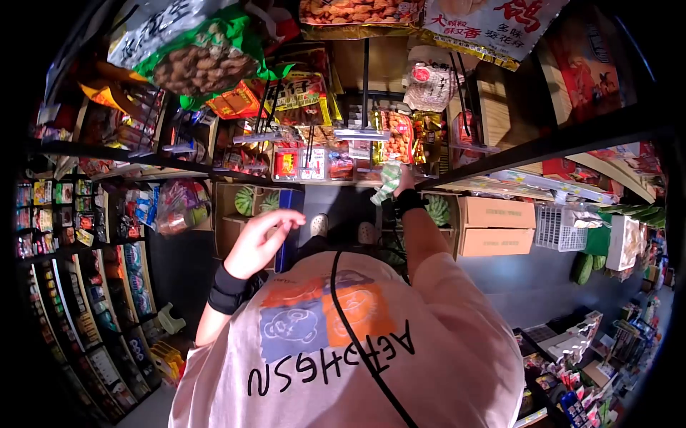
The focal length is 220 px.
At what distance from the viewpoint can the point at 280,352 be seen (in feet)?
0.650

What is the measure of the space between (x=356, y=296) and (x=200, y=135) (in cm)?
78.8

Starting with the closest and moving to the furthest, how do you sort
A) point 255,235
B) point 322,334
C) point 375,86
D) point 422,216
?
1. point 322,334
2. point 255,235
3. point 422,216
4. point 375,86

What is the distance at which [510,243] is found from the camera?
1066 millimetres

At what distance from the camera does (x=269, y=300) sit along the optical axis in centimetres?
27.3

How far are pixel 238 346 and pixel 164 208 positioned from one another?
1.135 m

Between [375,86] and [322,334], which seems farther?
[375,86]

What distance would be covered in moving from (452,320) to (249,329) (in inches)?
9.33

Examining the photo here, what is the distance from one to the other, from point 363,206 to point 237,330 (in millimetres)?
1215

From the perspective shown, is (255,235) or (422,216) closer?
(255,235)

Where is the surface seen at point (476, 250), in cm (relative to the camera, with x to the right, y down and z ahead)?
(71.7, 17.5, 108.9)

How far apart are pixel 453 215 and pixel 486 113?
2.890ft

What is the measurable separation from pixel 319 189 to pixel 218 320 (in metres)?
1.164

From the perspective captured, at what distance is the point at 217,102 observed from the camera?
45.9 cm

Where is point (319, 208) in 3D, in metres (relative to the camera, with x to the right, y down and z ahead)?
(-0.190, -0.068, 1.414)

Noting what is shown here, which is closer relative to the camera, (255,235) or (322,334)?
(322,334)

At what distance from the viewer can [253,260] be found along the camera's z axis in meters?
0.292

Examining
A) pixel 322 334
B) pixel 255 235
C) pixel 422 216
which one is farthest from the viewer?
pixel 422 216

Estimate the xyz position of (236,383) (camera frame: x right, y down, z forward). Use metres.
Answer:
(-0.116, 0.170, 0.157)

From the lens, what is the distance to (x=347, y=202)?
1.421 metres

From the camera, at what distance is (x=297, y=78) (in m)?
0.356

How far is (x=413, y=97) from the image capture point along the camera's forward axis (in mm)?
525

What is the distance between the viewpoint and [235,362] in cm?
18.2
